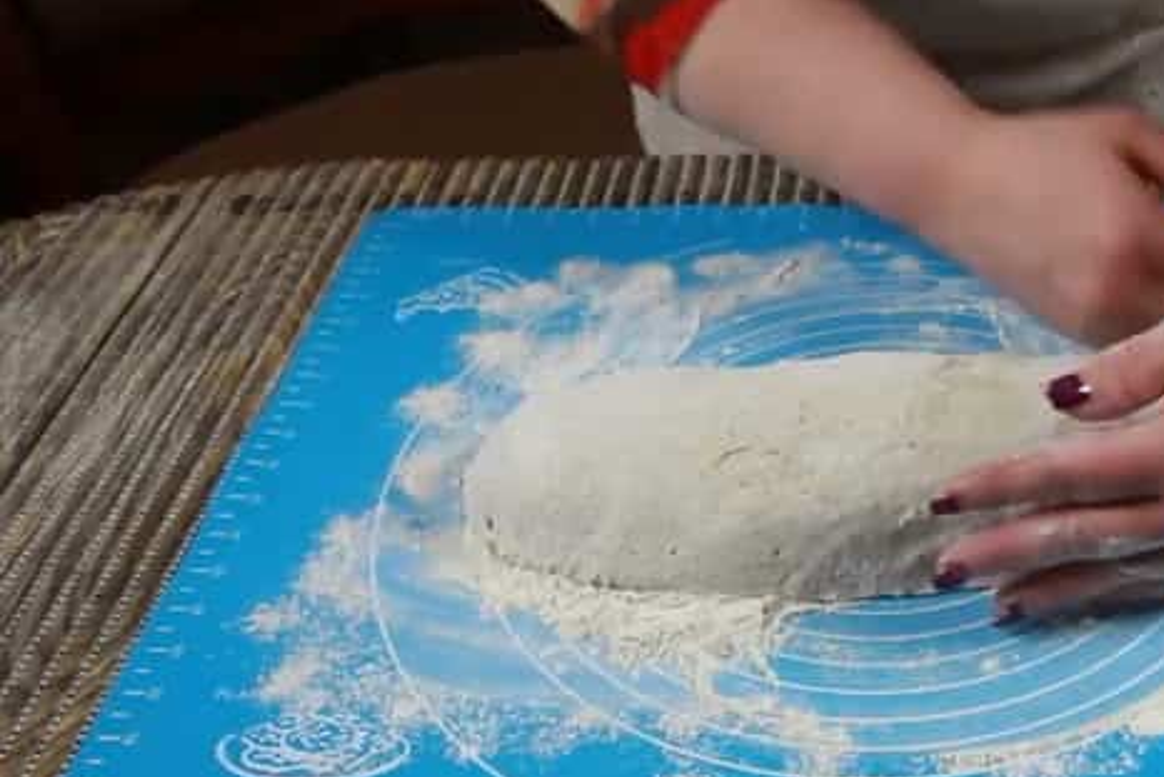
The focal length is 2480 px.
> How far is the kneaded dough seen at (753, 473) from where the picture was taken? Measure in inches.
35.5 in
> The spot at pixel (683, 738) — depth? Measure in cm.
83.3 cm
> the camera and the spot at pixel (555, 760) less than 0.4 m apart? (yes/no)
no
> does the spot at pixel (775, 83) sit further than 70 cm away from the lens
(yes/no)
yes
